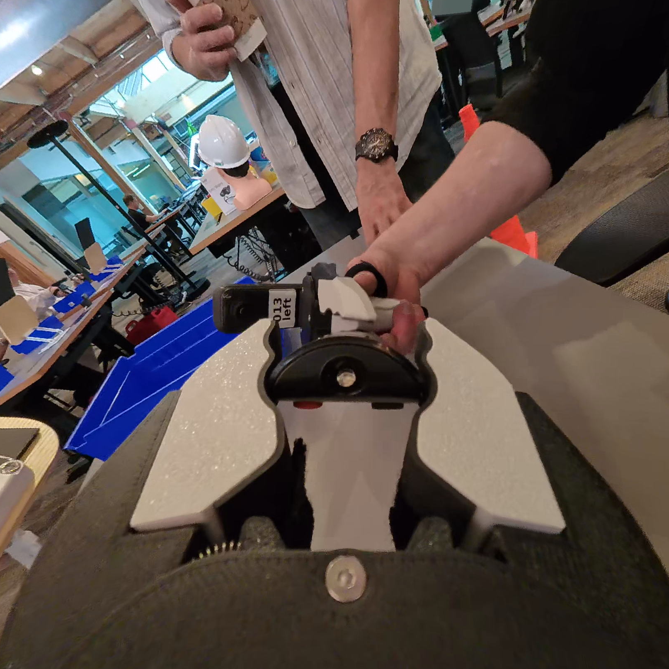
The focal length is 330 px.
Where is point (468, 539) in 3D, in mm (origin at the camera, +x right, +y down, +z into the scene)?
(26, 40, 62)

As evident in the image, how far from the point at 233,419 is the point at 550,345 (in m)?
0.31

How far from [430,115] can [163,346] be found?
73.2 cm

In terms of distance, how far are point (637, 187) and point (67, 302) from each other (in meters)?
3.87

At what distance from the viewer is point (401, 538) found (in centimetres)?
24.7

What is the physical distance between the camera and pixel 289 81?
2.135 feet

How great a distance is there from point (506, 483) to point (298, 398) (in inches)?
2.22

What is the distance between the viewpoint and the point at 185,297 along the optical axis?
403.4cm

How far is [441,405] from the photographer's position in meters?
0.08

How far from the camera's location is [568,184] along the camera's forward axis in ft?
6.00

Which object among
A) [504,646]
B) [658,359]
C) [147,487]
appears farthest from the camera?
[658,359]

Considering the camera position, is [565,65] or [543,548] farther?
[565,65]

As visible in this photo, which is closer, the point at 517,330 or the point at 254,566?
the point at 254,566

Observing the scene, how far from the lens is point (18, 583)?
1.78 m

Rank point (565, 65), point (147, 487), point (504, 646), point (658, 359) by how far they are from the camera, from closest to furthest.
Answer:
1. point (504, 646)
2. point (147, 487)
3. point (658, 359)
4. point (565, 65)

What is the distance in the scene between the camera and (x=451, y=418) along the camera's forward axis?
79 millimetres

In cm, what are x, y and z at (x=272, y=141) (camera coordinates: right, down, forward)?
(-13.0, -40.9, 74.3)

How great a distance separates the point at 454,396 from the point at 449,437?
0.049 feet

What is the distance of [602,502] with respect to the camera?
6.0cm

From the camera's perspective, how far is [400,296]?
1.027 ft

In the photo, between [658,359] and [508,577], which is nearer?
[508,577]

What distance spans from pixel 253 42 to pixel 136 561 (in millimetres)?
698

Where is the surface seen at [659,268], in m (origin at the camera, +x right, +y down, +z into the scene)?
(1.168, -0.231, 1.164)
